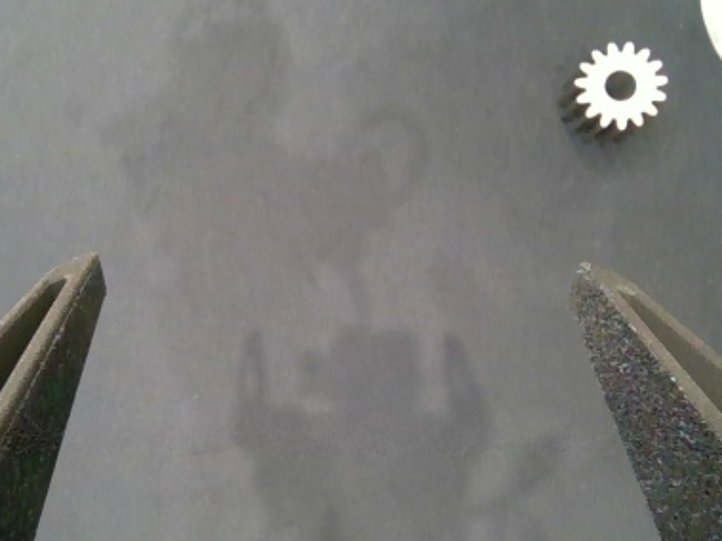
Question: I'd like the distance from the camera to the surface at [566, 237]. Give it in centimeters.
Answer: 33.5

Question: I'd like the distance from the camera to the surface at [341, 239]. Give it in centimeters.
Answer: 33.2

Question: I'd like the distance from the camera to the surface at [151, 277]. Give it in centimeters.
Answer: 32.8

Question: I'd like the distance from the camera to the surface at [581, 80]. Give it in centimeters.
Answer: 31.4

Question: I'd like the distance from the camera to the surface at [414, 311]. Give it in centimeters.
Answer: 33.2

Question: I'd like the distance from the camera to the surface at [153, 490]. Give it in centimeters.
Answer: 32.3

